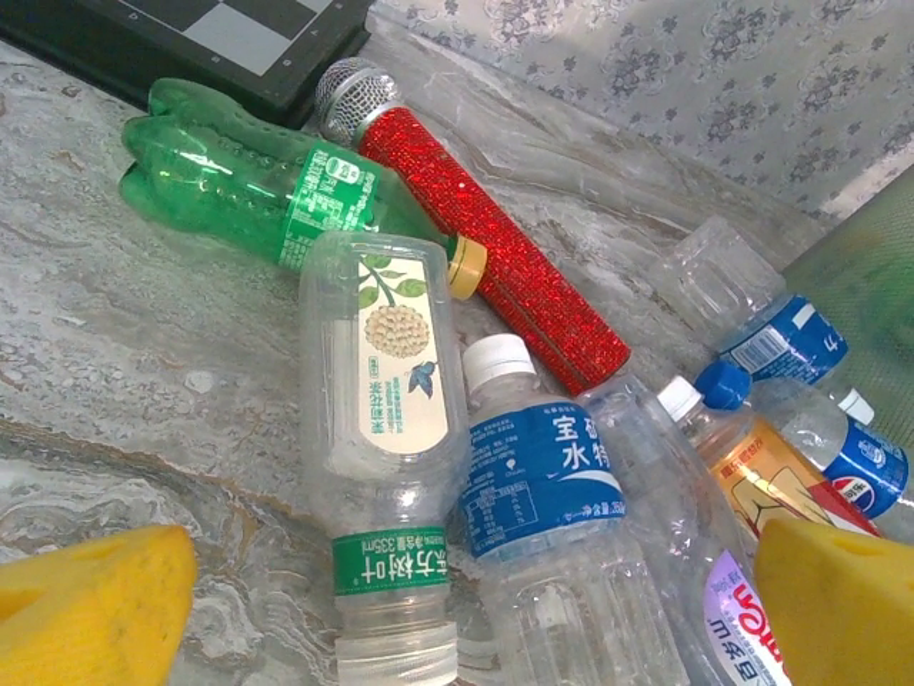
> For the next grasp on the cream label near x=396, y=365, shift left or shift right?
Left
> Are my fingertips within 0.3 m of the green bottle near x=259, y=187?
Yes
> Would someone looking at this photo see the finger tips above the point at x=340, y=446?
No
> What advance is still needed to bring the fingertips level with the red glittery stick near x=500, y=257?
0.213 m
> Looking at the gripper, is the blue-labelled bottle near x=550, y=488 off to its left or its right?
Right
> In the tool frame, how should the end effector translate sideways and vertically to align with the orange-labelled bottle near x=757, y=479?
Right 0.136 m, then down 0.099 m
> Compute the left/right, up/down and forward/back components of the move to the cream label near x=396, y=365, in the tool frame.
Left 0.026 m, then down 0.021 m, then forward 0.107 m
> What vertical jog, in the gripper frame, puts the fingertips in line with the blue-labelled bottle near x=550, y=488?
Down 0.061 m
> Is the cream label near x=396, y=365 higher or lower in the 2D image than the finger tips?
Higher
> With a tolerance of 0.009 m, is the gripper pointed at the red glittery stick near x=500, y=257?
No
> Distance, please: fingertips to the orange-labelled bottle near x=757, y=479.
0.220 m
